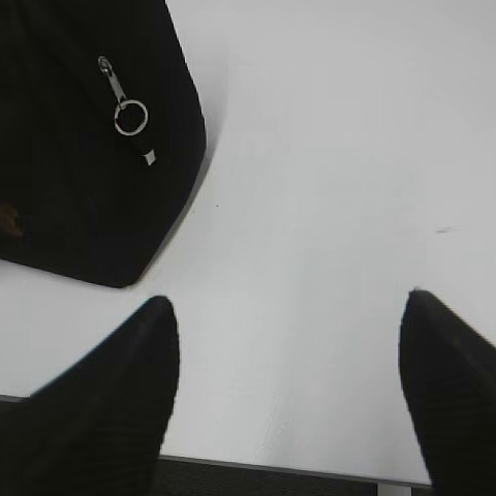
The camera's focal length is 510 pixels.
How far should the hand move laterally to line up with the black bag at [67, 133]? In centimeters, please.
Left: 13.3 centimeters.
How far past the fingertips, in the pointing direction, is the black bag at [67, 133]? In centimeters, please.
21.2 centimeters.
